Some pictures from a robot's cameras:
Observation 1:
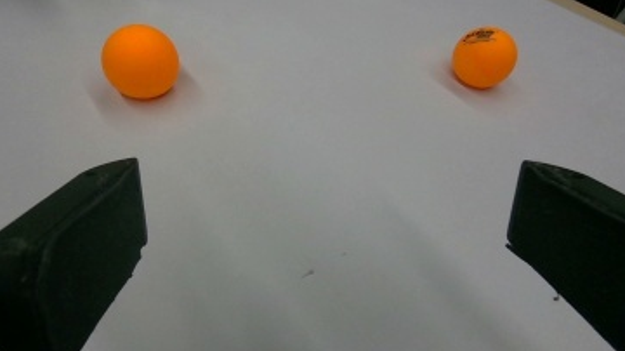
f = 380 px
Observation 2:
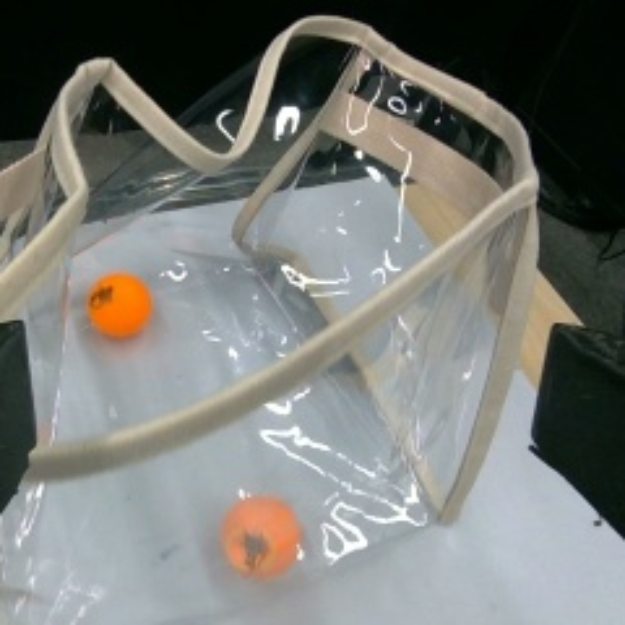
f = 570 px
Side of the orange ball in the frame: left.
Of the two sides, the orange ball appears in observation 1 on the left.
